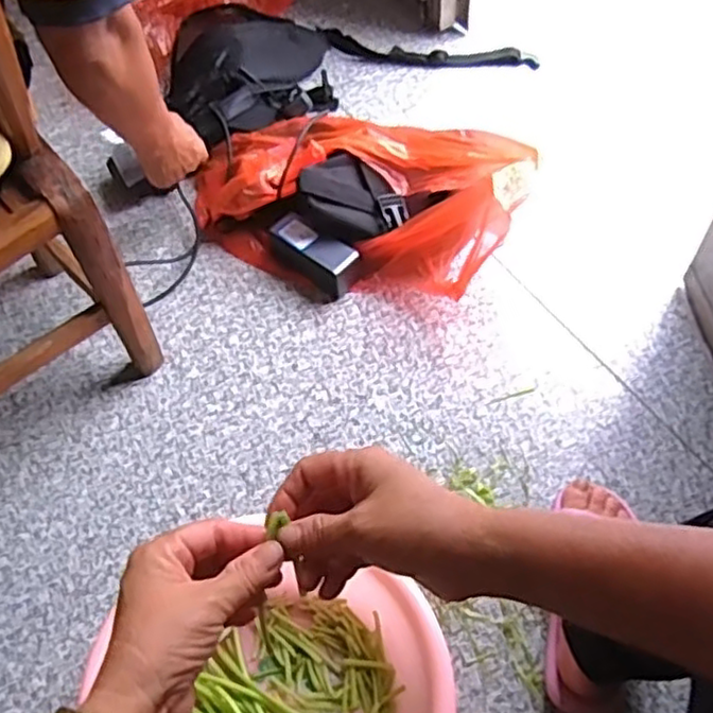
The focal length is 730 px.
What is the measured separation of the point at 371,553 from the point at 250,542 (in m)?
0.07

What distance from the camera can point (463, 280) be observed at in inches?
34.59

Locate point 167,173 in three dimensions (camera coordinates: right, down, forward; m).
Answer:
(-0.246, -0.236, 0.942)

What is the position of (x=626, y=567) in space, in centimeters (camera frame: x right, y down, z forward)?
(11.7, 9.2, 31.8)

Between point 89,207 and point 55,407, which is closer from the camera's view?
point 89,207

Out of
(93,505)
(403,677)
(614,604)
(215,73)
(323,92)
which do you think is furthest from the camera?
(323,92)

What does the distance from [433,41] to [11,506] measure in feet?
3.26

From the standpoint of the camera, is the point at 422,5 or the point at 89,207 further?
the point at 422,5

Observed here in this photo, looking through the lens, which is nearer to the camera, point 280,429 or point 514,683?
point 514,683

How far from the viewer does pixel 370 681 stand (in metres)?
0.70

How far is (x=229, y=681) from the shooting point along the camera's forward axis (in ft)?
2.28

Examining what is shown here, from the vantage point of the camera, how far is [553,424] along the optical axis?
0.85 m

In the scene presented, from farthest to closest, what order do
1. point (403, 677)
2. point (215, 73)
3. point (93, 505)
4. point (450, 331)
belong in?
point (215, 73) → point (450, 331) → point (93, 505) → point (403, 677)

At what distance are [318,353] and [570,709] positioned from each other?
0.48m

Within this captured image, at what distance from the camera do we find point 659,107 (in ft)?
3.65

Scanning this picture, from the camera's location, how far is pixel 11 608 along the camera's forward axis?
2.510 feet

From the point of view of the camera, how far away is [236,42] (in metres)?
1.18

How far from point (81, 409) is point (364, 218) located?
0.43 metres

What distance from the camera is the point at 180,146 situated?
3.060ft

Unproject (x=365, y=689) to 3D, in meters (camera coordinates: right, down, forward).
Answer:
(0.008, 0.323, 0.695)

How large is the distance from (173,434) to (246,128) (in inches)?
19.03

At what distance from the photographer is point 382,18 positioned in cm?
131.6

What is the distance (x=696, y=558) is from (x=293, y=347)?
670mm
